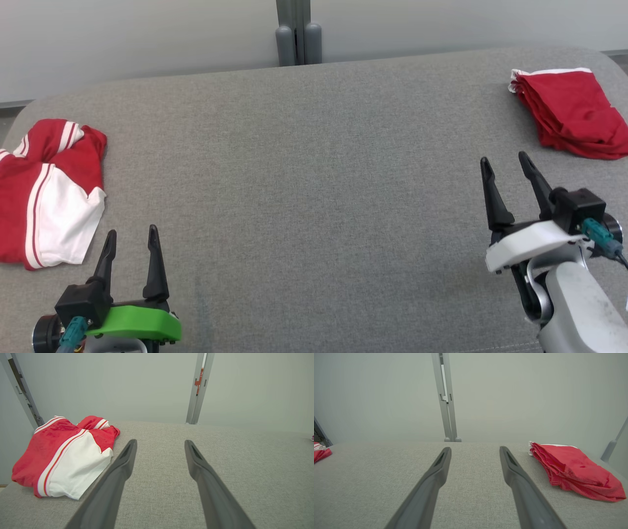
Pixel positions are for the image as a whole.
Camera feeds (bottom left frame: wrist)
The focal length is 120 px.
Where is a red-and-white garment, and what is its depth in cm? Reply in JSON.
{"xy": [61, 460], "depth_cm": 20.8}
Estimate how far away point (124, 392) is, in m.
0.684
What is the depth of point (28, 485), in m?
0.181
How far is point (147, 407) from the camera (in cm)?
72.7
